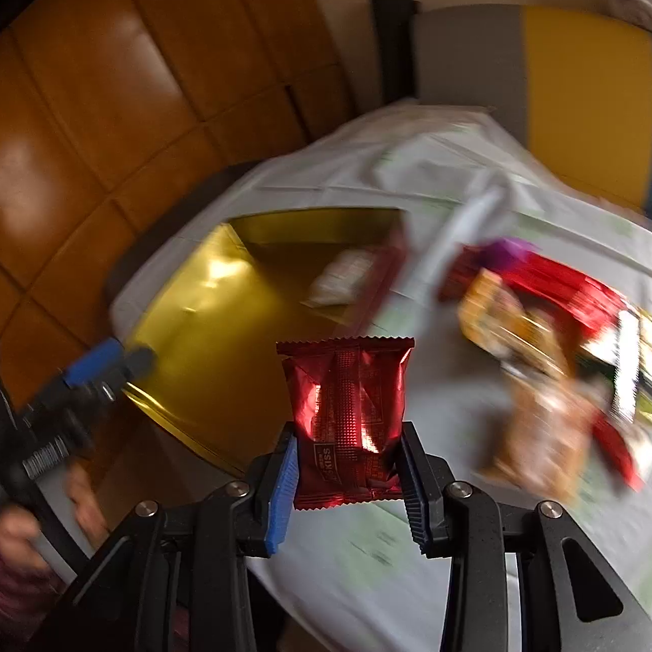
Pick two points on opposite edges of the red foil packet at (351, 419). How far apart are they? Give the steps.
True size ≈ 6.4 cm
Edges: (344, 336), (359, 503)
Apparent size = √((359 − 344)² + (503 − 336)²) = 168 px
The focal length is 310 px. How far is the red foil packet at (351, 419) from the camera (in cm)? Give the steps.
Distance = focal length × true size ÷ apparent size = 310 × 6.4 ÷ 168 = 11.8 cm
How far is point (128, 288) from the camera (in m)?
0.520
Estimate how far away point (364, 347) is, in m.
0.117
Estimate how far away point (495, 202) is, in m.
0.319
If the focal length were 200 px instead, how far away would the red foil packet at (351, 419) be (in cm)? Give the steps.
Distance = focal length × true size ÷ apparent size = 200 × 6.4 ÷ 168 = 7.6 cm
